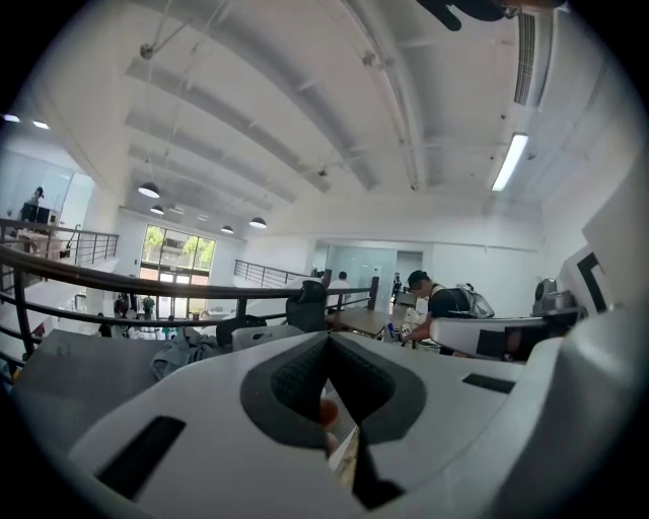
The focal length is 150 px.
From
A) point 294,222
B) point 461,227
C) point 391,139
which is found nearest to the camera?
point 391,139

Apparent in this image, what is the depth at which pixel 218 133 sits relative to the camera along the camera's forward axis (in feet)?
8.126

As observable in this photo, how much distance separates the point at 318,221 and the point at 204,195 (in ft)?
15.049

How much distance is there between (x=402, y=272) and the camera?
536.7cm

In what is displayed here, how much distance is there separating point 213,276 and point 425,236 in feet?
27.886

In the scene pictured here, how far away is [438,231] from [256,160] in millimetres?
4894

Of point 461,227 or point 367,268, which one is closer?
point 461,227

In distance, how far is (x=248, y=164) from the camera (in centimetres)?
372.5

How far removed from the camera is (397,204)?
362.2 cm

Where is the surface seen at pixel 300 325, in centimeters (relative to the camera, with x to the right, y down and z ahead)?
(-18.1, 51.4, 106.7)

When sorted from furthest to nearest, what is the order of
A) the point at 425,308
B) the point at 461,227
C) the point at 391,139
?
the point at 425,308, the point at 461,227, the point at 391,139

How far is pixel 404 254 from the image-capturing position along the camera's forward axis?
5385mm

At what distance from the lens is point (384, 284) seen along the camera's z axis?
16.843 feet

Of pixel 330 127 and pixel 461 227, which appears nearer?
pixel 330 127

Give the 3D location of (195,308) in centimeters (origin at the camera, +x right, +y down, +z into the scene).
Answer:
(-666.2, 269.1, 626.1)

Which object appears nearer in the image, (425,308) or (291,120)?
(291,120)

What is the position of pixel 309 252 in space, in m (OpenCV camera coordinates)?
(-0.514, -0.115, 5.066)

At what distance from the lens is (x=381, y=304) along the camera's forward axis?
16.576 ft

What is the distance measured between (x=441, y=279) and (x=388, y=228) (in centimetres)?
172.7

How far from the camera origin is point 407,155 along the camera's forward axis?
222.4cm

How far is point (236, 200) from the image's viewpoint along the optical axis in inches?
215.23

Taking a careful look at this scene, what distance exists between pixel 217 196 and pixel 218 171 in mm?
1544

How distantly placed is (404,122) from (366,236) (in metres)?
2.736
